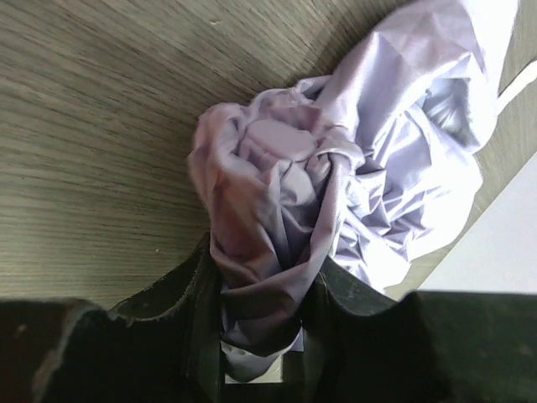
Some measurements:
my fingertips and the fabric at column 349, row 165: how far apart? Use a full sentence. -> From the end effector fingertips to the fabric it is 5.5 centimeters.
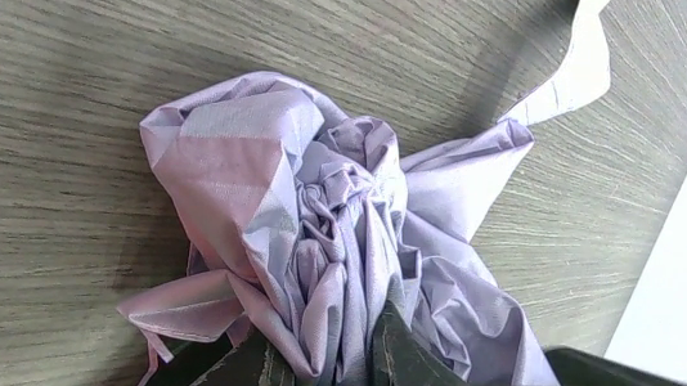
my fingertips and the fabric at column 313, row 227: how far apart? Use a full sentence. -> From the end effector fingertips to the fabric at column 313, row 227 it is 4.3 centimeters.
